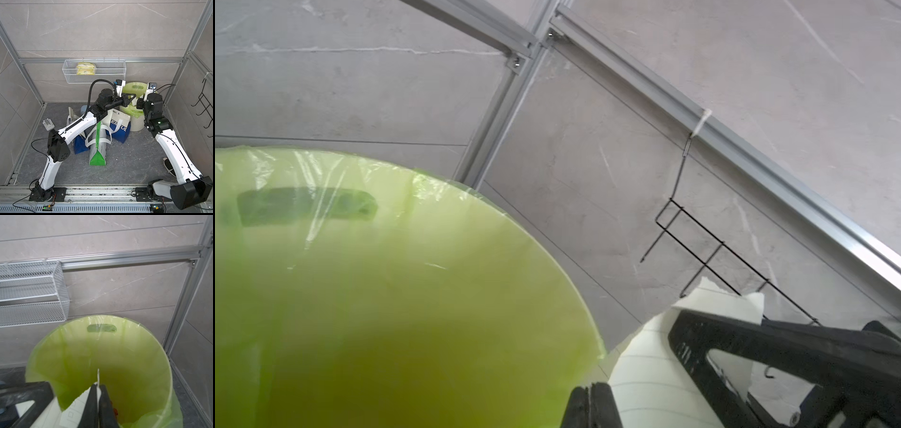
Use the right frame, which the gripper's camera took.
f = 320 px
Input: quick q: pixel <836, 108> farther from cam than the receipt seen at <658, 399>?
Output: Yep.
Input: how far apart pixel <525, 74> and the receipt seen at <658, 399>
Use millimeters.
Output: 516 millimeters.
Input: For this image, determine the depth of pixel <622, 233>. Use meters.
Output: 0.521 meters.
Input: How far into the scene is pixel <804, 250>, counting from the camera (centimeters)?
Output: 40.4 centimeters.
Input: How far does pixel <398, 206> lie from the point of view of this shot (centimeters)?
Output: 28.2 centimeters.
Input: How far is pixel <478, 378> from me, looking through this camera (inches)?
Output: 11.9 inches.
